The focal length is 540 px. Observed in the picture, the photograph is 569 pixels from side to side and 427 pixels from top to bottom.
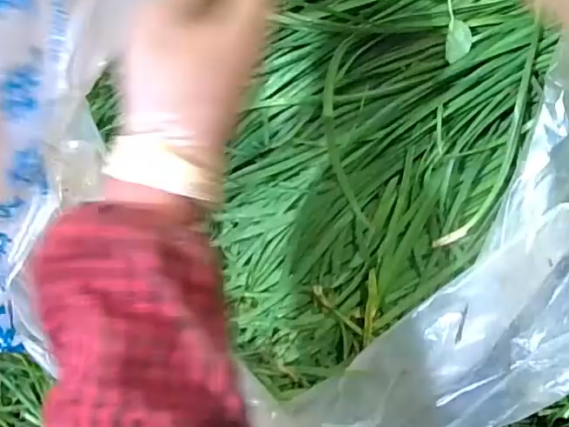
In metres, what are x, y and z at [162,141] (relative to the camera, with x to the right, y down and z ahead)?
(-0.056, -0.031, 0.233)

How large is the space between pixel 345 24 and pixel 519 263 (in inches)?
8.92

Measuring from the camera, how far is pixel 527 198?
1.158ft

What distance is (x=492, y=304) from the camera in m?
0.346

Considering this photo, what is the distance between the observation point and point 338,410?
0.410 metres

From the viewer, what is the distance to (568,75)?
1.088ft

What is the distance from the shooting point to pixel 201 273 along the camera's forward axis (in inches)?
8.71

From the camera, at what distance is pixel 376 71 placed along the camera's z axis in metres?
0.412

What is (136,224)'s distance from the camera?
210 millimetres

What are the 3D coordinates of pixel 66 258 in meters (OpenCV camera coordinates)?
(-0.095, 0.018, 0.216)

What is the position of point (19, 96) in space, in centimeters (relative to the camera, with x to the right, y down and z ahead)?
(-12.8, -5.3, 22.5)

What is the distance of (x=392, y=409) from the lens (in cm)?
38.3

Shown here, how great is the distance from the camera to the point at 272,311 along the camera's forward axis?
45.1cm
